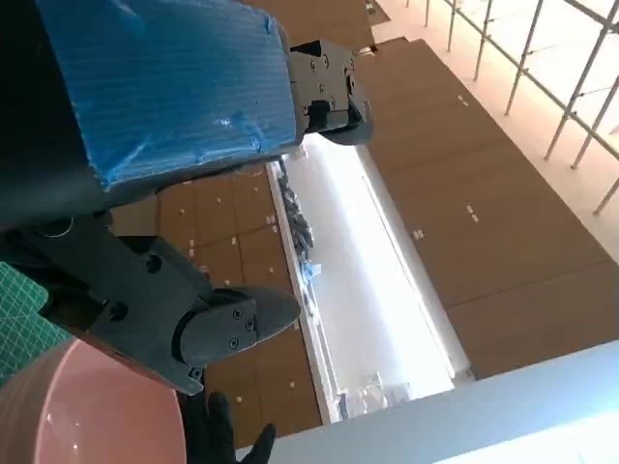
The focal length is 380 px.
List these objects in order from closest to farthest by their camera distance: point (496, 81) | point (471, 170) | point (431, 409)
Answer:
point (431, 409), point (471, 170), point (496, 81)

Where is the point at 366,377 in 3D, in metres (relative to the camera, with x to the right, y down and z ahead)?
(0.299, 0.739, 1.955)

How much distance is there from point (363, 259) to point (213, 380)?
110.8 centimetres

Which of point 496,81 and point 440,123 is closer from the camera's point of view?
point 440,123

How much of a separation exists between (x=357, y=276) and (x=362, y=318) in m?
0.271

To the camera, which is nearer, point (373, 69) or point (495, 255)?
point (495, 255)

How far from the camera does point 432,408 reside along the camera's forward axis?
1020 mm

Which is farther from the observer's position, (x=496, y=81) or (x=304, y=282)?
(x=496, y=81)

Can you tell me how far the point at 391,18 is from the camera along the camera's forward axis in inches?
182.12

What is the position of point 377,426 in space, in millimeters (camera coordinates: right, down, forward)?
(188, 522, 1023)

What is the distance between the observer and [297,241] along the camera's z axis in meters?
2.515

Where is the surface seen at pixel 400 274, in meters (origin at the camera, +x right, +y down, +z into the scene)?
(0.547, 0.234, 2.242)

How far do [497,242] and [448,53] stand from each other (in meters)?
2.839

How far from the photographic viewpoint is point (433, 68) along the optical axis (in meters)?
2.869

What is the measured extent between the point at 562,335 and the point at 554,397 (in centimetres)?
83.4

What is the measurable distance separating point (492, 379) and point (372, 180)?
166.1 centimetres

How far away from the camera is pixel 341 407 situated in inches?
74.57

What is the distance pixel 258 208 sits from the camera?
8.206ft

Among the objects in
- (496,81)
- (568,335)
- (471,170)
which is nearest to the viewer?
(568,335)

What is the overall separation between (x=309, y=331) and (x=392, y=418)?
2.972 ft

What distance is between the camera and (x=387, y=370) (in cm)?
194.8

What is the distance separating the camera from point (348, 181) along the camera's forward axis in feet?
9.111

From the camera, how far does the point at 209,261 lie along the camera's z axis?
2.319 meters
